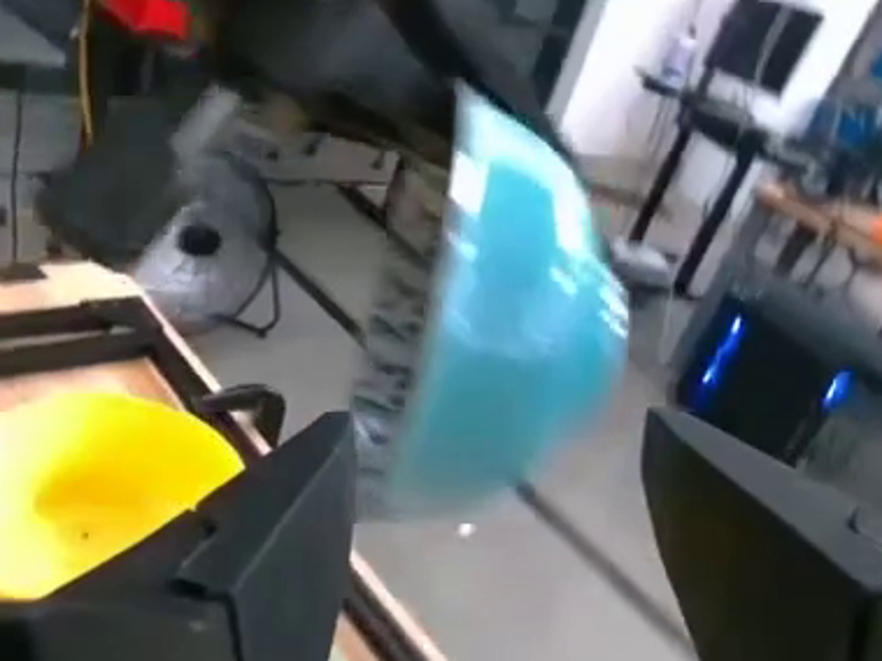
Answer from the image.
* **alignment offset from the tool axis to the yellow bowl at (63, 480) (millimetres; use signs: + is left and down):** [+177, +133]
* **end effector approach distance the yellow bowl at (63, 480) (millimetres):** 190
